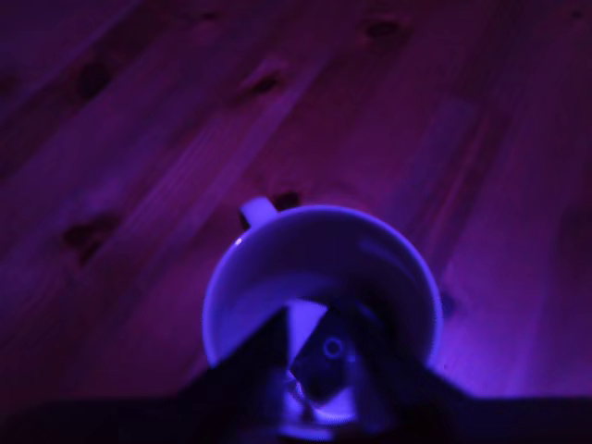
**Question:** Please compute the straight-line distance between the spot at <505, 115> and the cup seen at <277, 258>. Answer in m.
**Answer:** 0.202 m

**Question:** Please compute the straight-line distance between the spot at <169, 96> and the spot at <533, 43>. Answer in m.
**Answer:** 0.278 m

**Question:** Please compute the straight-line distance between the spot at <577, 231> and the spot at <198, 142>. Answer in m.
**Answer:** 0.242 m

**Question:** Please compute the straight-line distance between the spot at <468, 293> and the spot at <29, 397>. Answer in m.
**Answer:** 0.234 m

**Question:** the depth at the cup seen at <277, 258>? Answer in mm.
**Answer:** 185 mm

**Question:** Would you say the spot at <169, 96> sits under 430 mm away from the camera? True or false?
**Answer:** true

